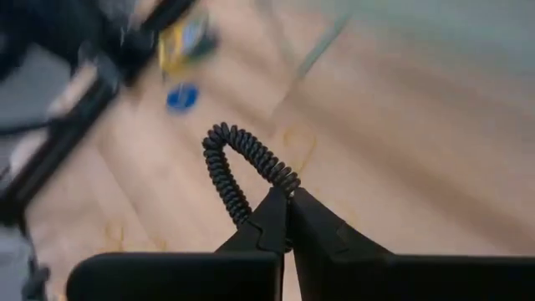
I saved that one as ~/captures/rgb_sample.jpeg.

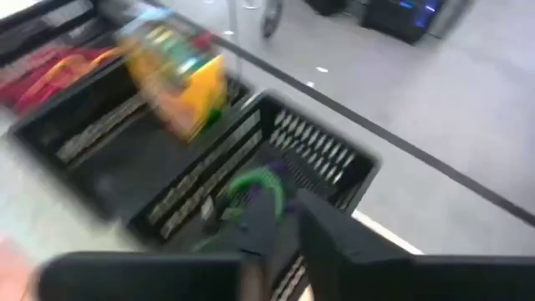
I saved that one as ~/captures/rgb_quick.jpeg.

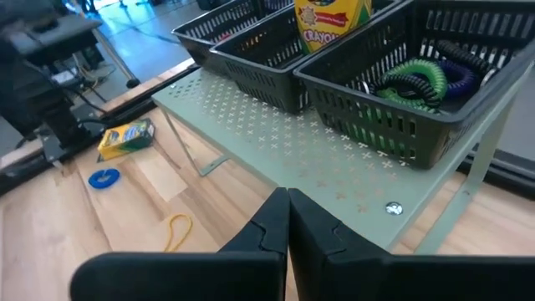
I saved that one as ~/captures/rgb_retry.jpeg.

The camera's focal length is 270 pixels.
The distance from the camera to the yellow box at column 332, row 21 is 24.9 centimeters.
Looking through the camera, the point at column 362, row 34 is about 22.0 centimeters away.
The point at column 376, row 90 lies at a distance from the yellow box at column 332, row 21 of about 8.0 centimeters.
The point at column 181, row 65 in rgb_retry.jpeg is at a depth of 81.1 centimeters.
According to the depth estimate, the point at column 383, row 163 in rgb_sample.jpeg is 27.7 centimeters from the camera.
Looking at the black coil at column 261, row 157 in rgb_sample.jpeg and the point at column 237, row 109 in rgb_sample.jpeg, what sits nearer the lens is the black coil at column 261, row 157 in rgb_sample.jpeg.
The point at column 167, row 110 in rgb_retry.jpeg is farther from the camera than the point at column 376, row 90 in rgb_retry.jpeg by 9.8 centimeters.
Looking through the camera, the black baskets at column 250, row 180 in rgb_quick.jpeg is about 22.4 centimeters away.
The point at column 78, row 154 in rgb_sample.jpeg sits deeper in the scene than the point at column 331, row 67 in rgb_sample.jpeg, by 17.0 centimeters.
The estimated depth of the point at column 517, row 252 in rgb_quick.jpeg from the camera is 124.6 centimeters.
